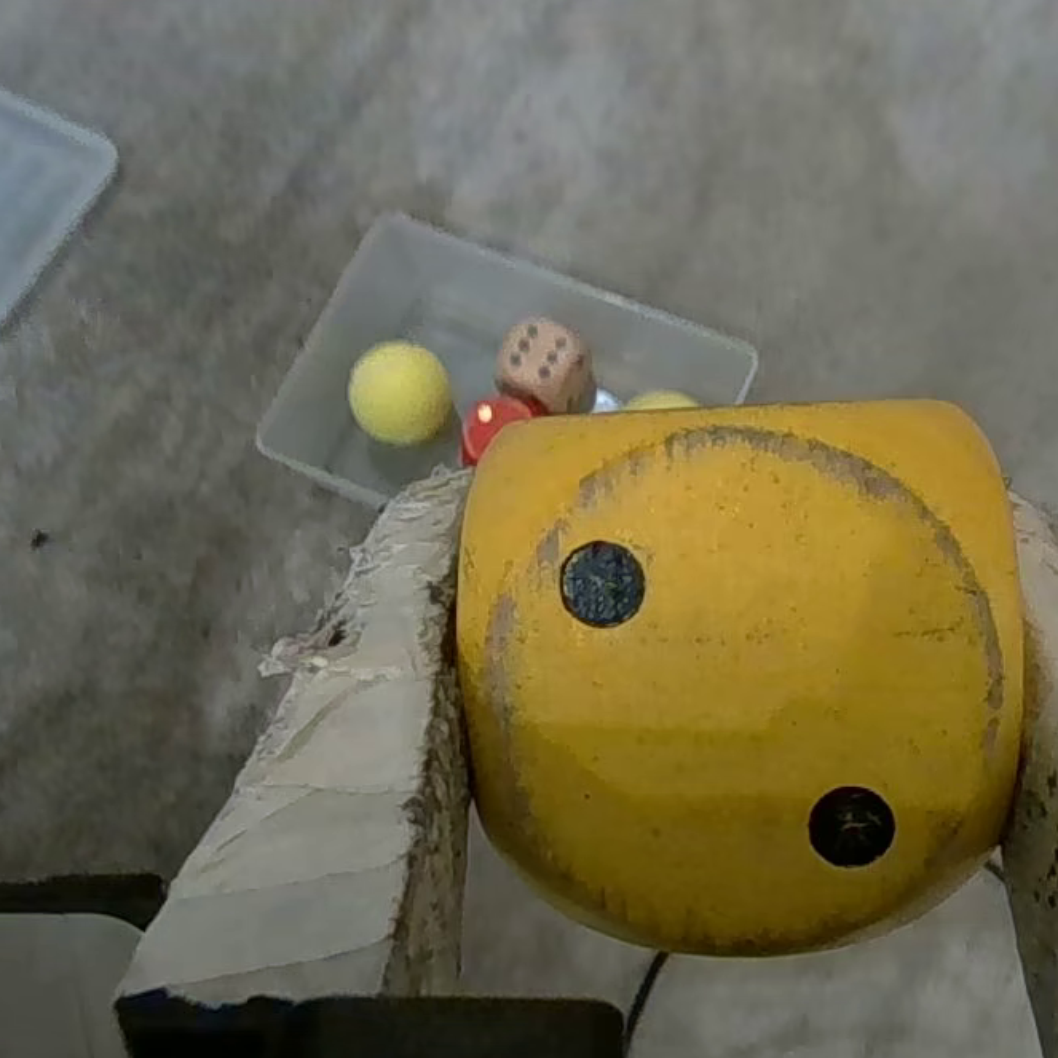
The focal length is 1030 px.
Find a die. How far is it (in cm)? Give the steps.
Location: (541, 361)
Opposite edges: (503, 345), (592, 386)
Size in the image = sqrt((592 - 503)^2 + (386 - 345)^2) = 98 px
Real size: about 6.2 cm
Depth = focal length * real size / size in the image = 1030 * 6.2 / 98 = 65.2 cm
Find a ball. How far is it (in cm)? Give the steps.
Location: (399, 393)
Opposite edges: (399, 342), (399, 444)
Size in the image = 444 - 342 = 102 px
Real size: about 6.4 cm
Depth = focal length * real size / size in the image = 1030 * 6.4 / 102 = 64.6 cm
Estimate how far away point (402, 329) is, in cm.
71.6
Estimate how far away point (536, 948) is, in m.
0.606
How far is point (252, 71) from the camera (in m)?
0.783
